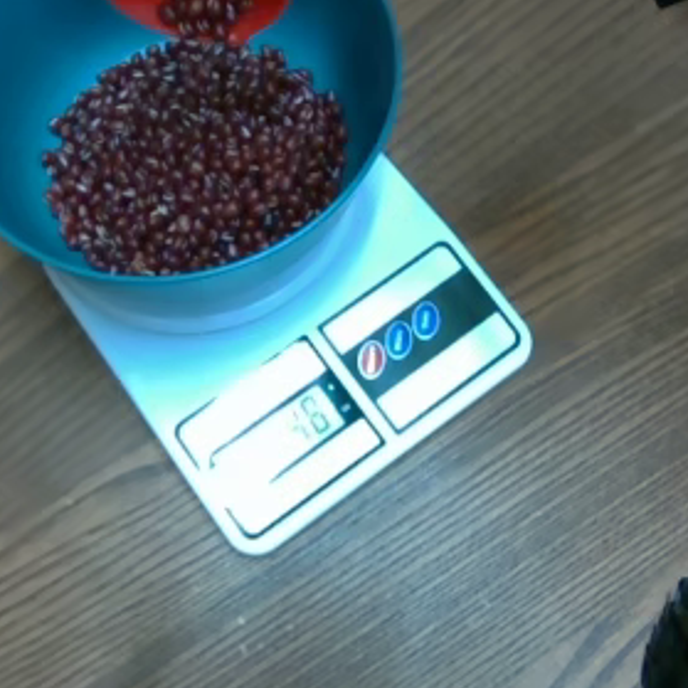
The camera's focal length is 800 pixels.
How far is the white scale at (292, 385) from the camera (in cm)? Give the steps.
Actual span ≈ 15.2 cm
Edges: (146, 421), (442, 220)
Apparent span = √((442 - 146)² + (421 - 220)²) = 358 px
Distance from the camera = focal length · actual span / apparent span = 800 · 15.2 / 358 = 34.0 cm
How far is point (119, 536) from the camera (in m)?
0.335
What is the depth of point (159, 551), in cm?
33.2
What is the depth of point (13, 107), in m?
0.324
